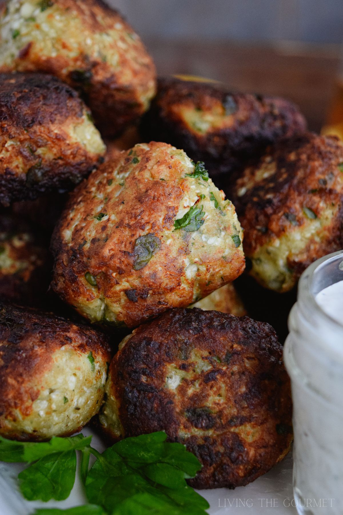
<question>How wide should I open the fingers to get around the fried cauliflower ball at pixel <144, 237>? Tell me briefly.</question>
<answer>The true width of the fried cauliflower ball at pixel <144, 237> is 4.9 cm.</answer>
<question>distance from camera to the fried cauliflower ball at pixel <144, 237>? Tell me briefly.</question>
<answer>The range from the camera to the fried cauliflower ball at pixel <144, 237> is 18.6 cm.</answer>
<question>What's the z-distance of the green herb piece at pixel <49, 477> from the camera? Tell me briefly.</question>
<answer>The green herb piece at pixel <49, 477> is at a depth of 17.5 cm.</answer>
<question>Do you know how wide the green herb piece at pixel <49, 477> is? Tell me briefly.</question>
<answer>The green herb piece at pixel <49, 477> measures 1.4 cm across.</answer>
